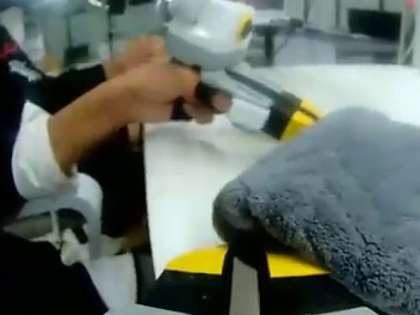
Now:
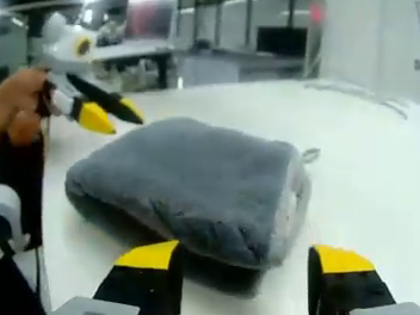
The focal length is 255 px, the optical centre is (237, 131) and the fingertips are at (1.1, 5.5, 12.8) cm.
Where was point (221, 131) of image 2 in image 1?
[414, 131]
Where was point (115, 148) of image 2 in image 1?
[293, 153]
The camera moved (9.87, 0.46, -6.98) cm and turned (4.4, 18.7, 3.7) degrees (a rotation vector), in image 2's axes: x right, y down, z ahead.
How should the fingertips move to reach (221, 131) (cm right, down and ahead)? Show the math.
In image 1: (414, 131)
Lens distortion: too large to triangulate
Depth by eye ≈ 25.6 cm
Right of the camera = (x - centre x) × depth / focal length = (221 - 237) × 25.6 / 255 = -1.6 cm
Down from the camera = (y - centre y) × depth / focal length = (131 - 131) × 25.6 / 255 = 0.0 cm
From the fingertips = (right, down, depth) - fingertips = (-1.6, 0.0, 25.6) - (1.1, 5.5, 12.8) = (-2.7, -5.5, 12.8) cm
Is that point where the fingertips would close? no
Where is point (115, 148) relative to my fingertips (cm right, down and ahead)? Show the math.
In image 1: (293, 153)
Lens distortion: too large to triangulate
Depth by eye ≈ 20.0 cm
Right of the camera ≈ -10.5 cm
Down from the camera ≈ 1.5 cm
From the fingertips = (right, down, depth) - fingertips = (-10.5, 1.5, 20.0) - (1.1, 5.5, 12.8) = (-11.6, -4.0, 7.2) cm
Is that point where the fingertips would close? no
